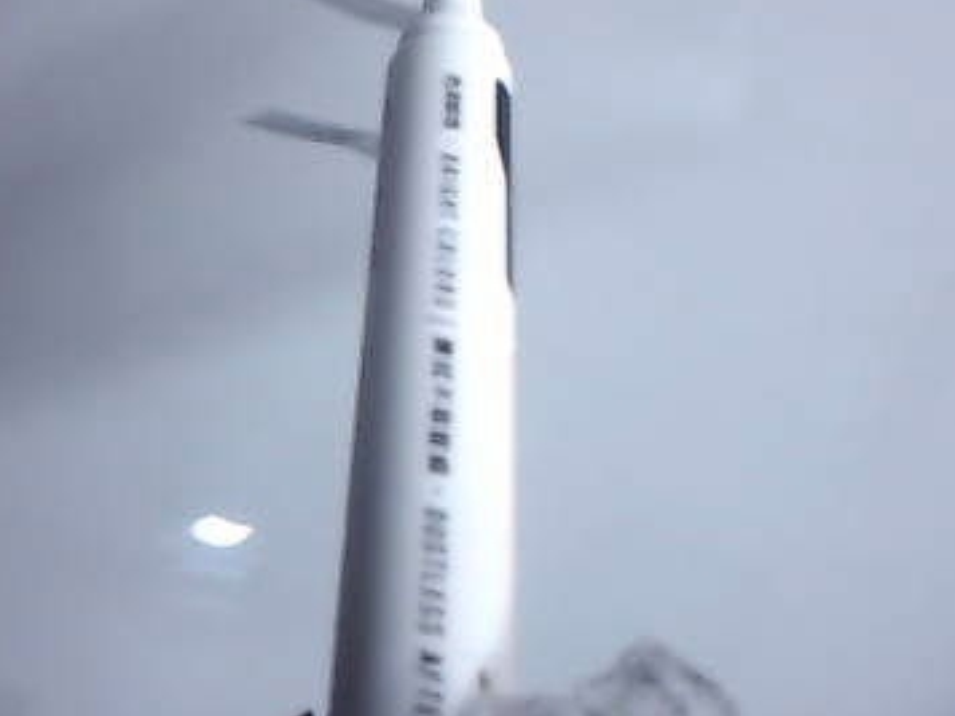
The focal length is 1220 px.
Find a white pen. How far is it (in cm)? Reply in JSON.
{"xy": [427, 553], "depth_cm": 10.0}
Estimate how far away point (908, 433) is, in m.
0.30
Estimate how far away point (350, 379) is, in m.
0.32
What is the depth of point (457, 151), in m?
0.13
